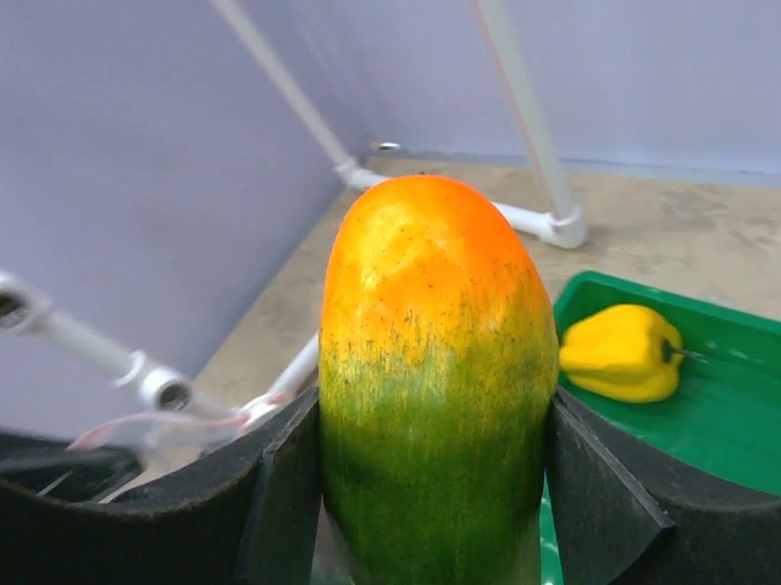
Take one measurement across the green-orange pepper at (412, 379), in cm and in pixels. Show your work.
True size ~ 5.2 cm
Opposite edges: (320, 379), (557, 379)
Size in the image = 557 - 320 = 237 px
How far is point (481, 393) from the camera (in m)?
0.106
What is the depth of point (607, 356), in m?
0.406
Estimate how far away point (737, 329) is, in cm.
38.7
